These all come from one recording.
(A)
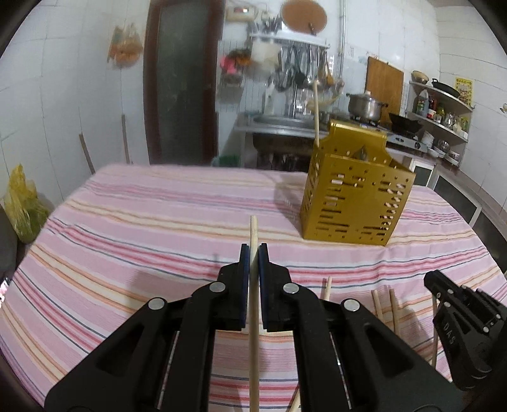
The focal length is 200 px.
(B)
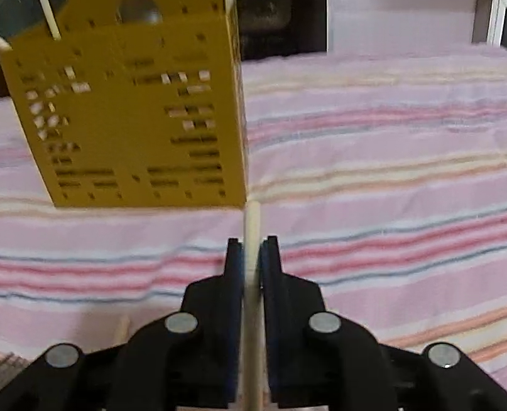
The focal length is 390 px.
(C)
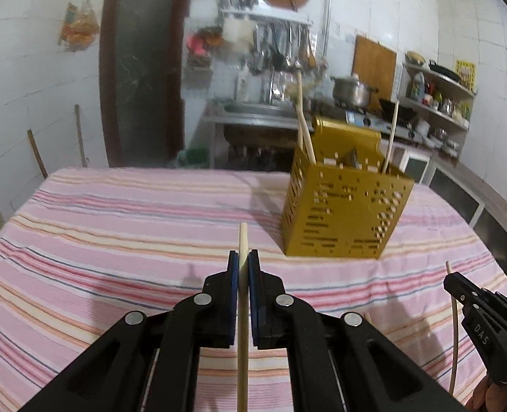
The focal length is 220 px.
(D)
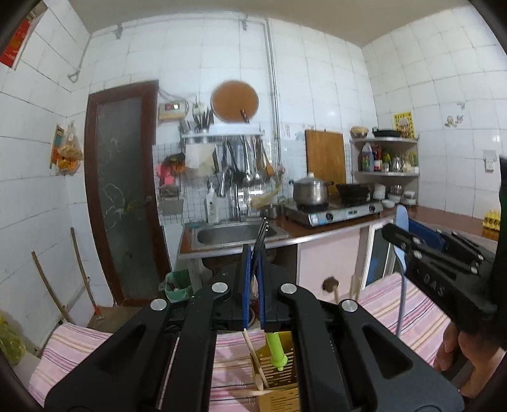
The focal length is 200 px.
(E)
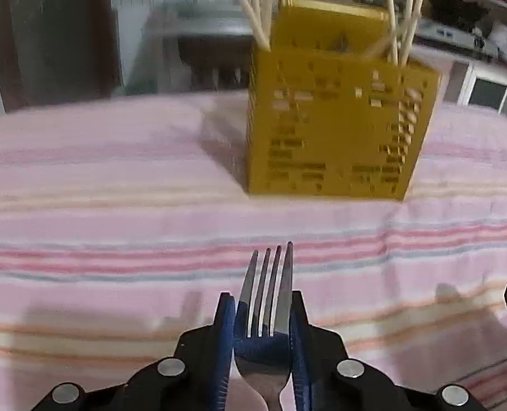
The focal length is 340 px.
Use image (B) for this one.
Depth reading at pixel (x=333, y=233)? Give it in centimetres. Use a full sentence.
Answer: Looking through the camera, pixel (x=333, y=233) is about 23.4 cm away.
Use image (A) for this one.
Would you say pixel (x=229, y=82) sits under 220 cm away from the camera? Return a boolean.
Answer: True
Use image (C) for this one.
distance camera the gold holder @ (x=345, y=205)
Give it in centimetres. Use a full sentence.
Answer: As far as I can tell, the gold holder @ (x=345, y=205) is 23.7 cm from the camera.
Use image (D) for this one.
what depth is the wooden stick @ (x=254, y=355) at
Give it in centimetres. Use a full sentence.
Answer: The camera sees the wooden stick @ (x=254, y=355) at a depth of 19.9 cm.
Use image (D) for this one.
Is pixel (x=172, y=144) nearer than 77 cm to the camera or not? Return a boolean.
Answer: False
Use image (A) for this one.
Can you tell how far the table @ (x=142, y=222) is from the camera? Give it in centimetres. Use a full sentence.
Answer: From the lens, the table @ (x=142, y=222) is about 27.0 cm away.
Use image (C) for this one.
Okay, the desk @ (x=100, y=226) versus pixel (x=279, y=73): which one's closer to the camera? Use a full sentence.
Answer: For the desk @ (x=100, y=226) versus pixel (x=279, y=73), closer to the camera is the desk @ (x=100, y=226).
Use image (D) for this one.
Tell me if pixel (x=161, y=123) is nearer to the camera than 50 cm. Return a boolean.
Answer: False
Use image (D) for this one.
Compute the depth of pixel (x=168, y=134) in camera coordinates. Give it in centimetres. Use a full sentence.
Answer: Looking through the camera, pixel (x=168, y=134) is about 125.6 cm away.
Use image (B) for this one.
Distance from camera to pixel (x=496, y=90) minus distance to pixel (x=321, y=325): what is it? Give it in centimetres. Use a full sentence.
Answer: The depth offset of pixel (x=496, y=90) relative to pixel (x=321, y=325) is 26.1 cm.
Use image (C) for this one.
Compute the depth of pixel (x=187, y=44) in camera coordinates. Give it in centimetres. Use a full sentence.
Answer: The estimated depth of pixel (x=187, y=44) from the camera is 108.3 cm.
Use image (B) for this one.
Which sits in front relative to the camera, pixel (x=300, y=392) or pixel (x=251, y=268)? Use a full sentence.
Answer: Of pixel (x=300, y=392) and pixel (x=251, y=268), the one in front from the camera's view is pixel (x=300, y=392).
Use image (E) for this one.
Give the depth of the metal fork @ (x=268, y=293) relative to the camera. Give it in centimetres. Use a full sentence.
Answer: In camera coordinates, the metal fork @ (x=268, y=293) has a depth of 11.9 cm.
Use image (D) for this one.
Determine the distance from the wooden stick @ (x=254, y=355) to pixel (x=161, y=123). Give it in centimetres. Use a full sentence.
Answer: Going straight from the wooden stick @ (x=254, y=355) to pixel (x=161, y=123) covers 144.8 cm.
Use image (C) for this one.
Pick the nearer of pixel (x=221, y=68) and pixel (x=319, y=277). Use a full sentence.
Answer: Comparing how far pixel (x=221, y=68) and pixel (x=319, y=277) are from the camera, the nearer is pixel (x=319, y=277).
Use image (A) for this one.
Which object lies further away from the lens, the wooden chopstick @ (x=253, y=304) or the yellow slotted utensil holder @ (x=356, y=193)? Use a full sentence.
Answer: Between the wooden chopstick @ (x=253, y=304) and the yellow slotted utensil holder @ (x=356, y=193), the one lying at greater depth is the yellow slotted utensil holder.
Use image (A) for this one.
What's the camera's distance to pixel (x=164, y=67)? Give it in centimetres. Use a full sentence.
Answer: Measured from the camera, pixel (x=164, y=67) is 116.2 cm away.
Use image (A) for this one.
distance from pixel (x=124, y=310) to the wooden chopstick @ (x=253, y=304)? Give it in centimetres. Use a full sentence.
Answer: The Euclidean distance from pixel (x=124, y=310) to the wooden chopstick @ (x=253, y=304) measures 15.6 cm.
